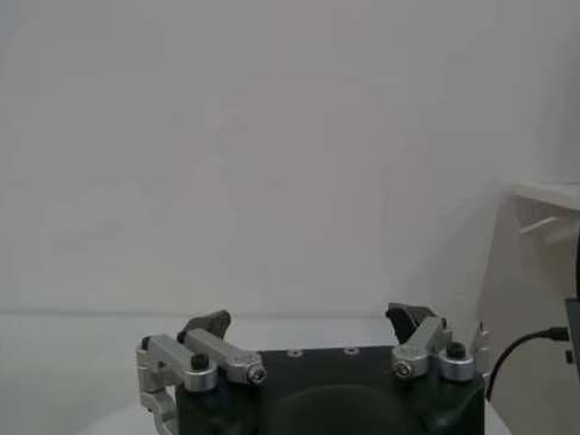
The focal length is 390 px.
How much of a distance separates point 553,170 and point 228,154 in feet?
1.544

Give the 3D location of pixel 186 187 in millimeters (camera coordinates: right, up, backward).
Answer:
(-152, 44, -569)

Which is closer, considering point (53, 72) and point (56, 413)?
point (56, 413)

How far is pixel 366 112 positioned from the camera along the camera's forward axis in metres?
0.547

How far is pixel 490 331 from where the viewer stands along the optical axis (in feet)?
1.932

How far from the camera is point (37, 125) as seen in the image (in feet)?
1.802

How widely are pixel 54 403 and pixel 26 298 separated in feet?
0.882

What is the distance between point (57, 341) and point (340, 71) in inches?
21.13

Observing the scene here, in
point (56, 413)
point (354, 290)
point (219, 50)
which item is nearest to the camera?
point (56, 413)

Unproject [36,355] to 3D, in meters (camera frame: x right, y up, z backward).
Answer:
(-0.328, -0.178, -0.494)

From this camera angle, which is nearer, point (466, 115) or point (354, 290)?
point (466, 115)

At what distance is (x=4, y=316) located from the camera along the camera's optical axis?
1.963 feet

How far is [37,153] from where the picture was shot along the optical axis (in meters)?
0.557

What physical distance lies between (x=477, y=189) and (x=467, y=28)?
220 millimetres

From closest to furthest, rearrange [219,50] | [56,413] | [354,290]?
[56,413], [219,50], [354,290]

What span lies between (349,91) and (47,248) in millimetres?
504

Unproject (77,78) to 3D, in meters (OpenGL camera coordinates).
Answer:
(-0.293, 0.191, -0.536)

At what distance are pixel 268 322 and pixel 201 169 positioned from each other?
25.1 centimetres

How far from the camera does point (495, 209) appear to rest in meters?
0.573

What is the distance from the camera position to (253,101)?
54.3 centimetres

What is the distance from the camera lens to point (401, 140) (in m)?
0.555

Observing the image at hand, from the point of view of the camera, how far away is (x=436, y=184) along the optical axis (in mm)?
568

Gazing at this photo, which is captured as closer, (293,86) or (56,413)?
(56,413)
